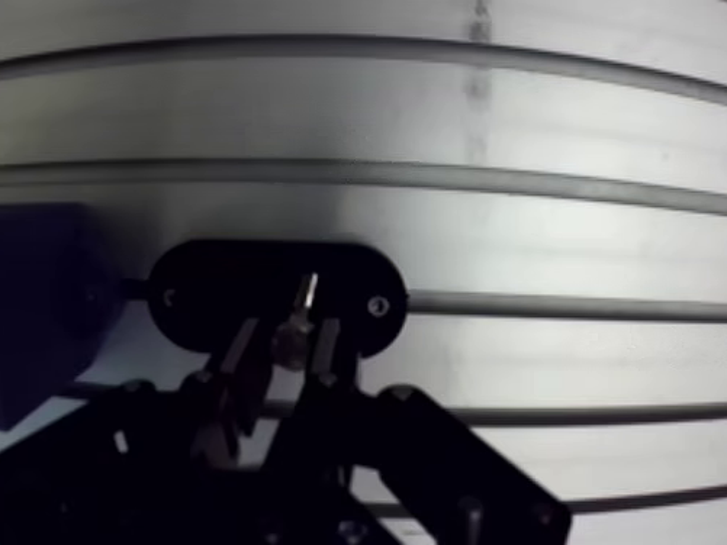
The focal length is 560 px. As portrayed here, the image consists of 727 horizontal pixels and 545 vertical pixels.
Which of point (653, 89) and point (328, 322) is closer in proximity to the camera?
point (328, 322)

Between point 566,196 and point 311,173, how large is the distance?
104mm

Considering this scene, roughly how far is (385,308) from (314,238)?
1.53 inches

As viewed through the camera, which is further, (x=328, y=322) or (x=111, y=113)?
(x=111, y=113)

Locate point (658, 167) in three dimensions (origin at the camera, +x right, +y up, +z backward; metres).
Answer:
(0.123, 0.045, -0.207)

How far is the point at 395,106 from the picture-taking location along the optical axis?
0.207m

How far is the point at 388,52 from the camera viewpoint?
8.19 inches

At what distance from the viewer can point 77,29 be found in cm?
20.3

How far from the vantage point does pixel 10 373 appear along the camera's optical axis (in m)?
0.167

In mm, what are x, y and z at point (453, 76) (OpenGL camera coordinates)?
(34, 76, -204)

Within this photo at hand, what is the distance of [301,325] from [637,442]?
0.171m

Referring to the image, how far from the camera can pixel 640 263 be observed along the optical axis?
0.215 metres

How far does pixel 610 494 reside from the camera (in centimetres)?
23.6

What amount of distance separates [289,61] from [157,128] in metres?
0.060

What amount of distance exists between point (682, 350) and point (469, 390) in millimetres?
102

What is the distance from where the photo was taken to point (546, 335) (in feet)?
0.730

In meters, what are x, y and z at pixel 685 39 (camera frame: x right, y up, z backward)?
(0.138, 0.102, -0.196)

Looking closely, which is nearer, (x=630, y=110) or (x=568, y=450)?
(x=630, y=110)

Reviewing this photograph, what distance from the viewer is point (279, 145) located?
8.31 inches

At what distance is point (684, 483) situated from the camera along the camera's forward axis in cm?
23.5

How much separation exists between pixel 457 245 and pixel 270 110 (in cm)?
9.0
